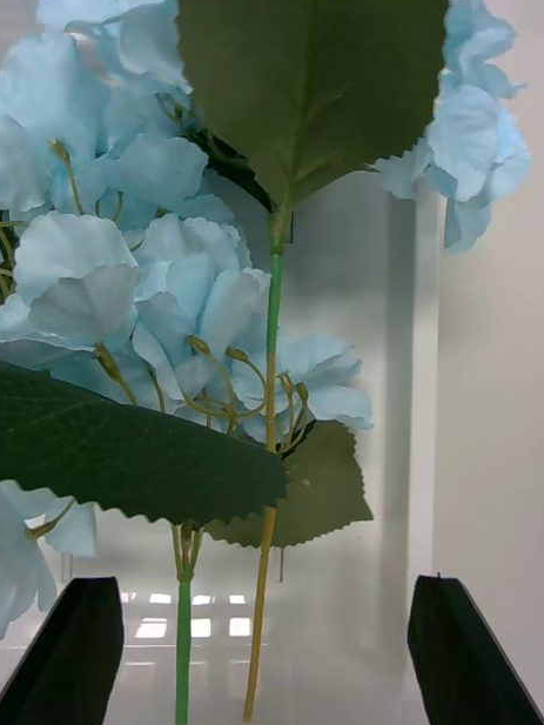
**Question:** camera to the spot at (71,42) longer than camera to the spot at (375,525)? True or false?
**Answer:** false

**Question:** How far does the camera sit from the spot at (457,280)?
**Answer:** about 10.3 in

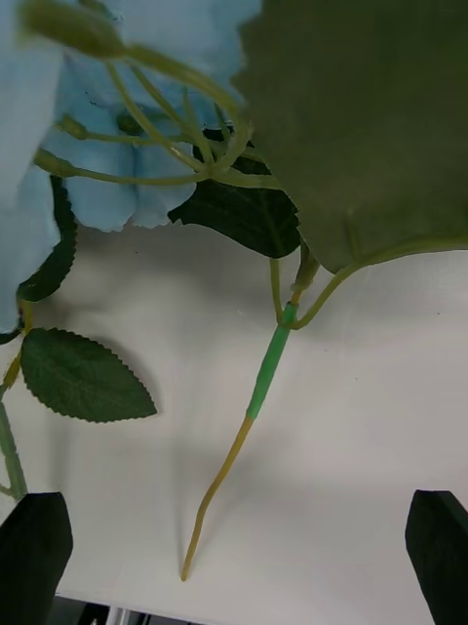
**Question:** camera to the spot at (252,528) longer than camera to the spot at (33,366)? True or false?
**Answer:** true

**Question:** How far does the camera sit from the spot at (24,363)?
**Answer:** about 5.6 in

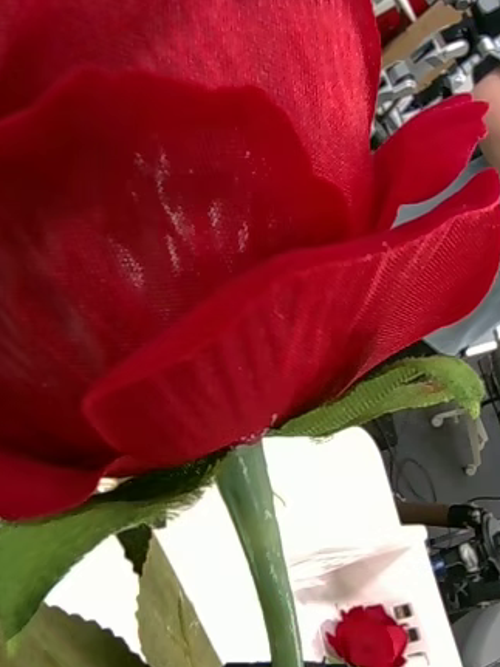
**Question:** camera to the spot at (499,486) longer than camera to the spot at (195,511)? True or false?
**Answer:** true

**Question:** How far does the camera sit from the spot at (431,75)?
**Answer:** about 142.9 in

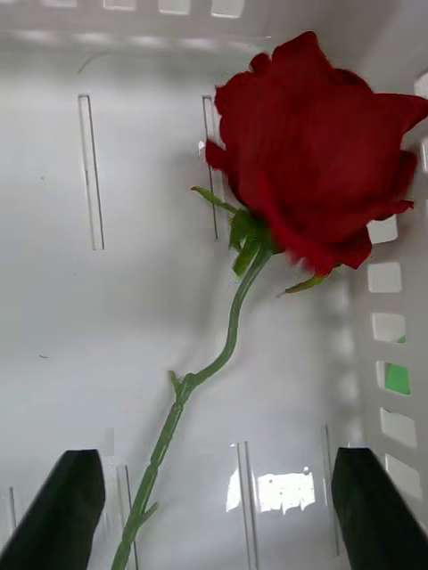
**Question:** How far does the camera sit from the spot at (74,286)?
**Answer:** about 6.4 in

